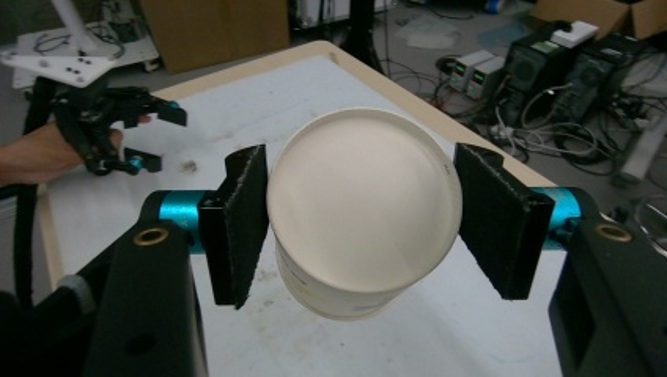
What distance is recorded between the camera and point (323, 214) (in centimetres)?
9.4

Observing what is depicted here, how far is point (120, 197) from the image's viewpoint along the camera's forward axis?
0.438 metres

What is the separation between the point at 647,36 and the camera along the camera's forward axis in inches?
76.98

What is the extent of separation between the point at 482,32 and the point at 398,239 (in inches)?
106.45

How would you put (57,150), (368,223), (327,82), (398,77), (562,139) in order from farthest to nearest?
(398,77) → (562,139) → (327,82) → (57,150) → (368,223)

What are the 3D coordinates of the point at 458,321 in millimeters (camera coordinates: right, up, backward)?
(122, -130, -330)

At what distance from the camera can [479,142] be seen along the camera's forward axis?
0.544 metres

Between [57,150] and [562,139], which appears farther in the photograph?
[562,139]

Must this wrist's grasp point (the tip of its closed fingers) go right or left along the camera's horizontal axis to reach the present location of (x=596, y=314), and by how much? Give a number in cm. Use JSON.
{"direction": "right", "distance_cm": 3.7}

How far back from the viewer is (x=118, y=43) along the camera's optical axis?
69.92 inches

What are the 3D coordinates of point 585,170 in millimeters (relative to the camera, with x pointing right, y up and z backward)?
(1053, 73, -1413)

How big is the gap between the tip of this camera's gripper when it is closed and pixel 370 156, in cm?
2.0

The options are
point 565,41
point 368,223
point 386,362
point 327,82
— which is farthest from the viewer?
point 565,41

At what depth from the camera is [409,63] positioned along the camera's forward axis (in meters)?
2.051

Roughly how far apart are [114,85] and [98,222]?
156.3 centimetres

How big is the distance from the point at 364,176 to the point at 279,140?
0.432 metres

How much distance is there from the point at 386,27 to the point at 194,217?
258.7 cm

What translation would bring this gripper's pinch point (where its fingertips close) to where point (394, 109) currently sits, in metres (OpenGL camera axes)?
(0.092, 0.138, -0.457)

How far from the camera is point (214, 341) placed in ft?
1.040

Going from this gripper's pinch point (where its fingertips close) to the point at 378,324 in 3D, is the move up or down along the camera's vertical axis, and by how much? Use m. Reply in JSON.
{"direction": "down", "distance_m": 0.125}

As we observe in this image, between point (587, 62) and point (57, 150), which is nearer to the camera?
point (57, 150)

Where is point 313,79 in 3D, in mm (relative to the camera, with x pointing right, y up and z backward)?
(-36, 202, -633)

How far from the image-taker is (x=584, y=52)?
4.542 feet

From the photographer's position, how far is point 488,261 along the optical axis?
0.294 ft

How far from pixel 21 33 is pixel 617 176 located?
3.018 m

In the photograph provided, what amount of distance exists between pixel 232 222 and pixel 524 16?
10.267 feet

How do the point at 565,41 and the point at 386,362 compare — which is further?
the point at 565,41
